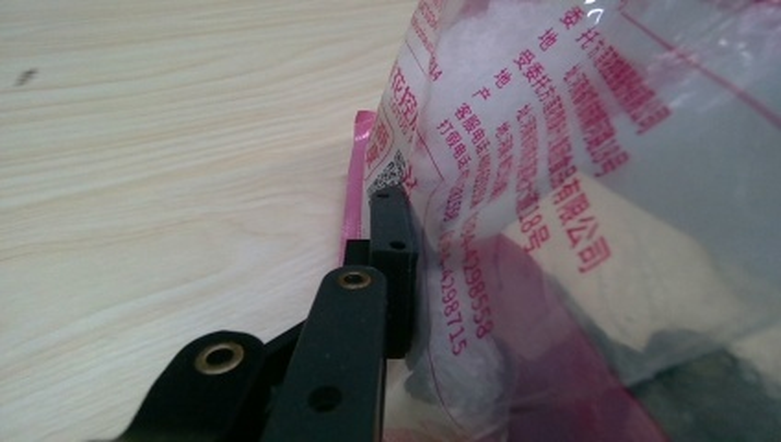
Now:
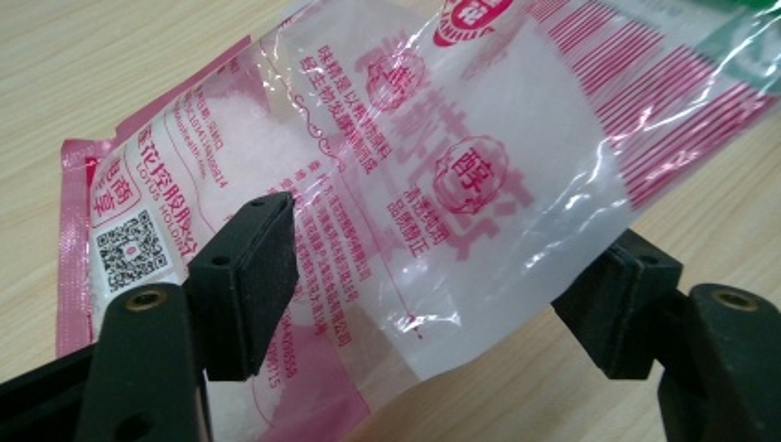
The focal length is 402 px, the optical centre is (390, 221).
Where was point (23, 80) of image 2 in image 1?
[134, 89]
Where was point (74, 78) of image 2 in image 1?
[187, 103]
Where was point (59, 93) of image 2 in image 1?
[170, 114]
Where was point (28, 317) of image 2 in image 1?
[102, 363]
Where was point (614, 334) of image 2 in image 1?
on the gripper
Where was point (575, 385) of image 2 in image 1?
out of view
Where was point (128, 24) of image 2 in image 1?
[248, 65]
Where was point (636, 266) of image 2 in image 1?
on the gripper
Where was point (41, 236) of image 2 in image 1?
[129, 268]
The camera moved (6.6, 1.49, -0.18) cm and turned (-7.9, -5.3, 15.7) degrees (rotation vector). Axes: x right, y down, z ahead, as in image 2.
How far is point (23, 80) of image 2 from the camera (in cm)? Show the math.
Match in image 1: (134, 89)
Lens distortion: small
With the camera's turn undone = (134, 89) rotated by (7.9, 5.3, -15.7) degrees = (141, 105)
Shift in x = 141 - 23 = 118 px
Pixels from centre = 141 - 390 = -249 px
Depth = (focal length * move right - pixels from centre * move ahead) / shift = (402 * 6.6 - (-249) * (-0.18)) / 118 = (2653.2 - 44.82) / 118 = 2608.38 / 118 = 22.1 cm
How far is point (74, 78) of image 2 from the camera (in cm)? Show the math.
Match in image 1: (187, 103)
Lens distortion: small
With the camera's turn undone = (187, 103) rotated by (7.9, 5.3, -15.7) degrees = (193, 103)
Shift in x = 193 - 74 = 119 px
Pixels from centre = 193 - 390 = -197 px
Depth = (focal length * move right - pixels from centre * move ahead) / shift = (402 * 6.6 - (-197) * (-0.18)) / 119 = (2653.2 - 35.46) / 119 = 2617.74 / 119 = 22.0 cm
